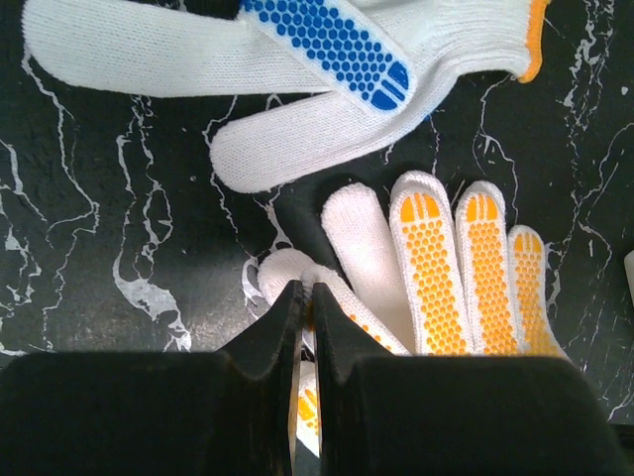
If I'm looking through this camera, how far away is the yellow glove at (446,268)?

That's 18 cm.

Estimate, in the real 3D scene, the distance from the spot at pixel (204,346) to the yellow glove at (446,268).

It comes to 12 cm.

Is the spot at pixel (200,255) more remote from the camera than the spot at pixel (602,67)?

no

What's the distance between the spot at pixel (464,219) and the spot at pixel (197,62)?

I'd say 14 cm.

Give me the depth of the spot at pixel (488,137).

Estimated at 20 cm.

From where the camera sits, does the spot at pixel (204,346) lie nearer than the spot at pixel (197,62)?

no

Need depth of the spot at pixel (373,190) from the camera.

The spot at pixel (373,190) sits about 19 cm away.

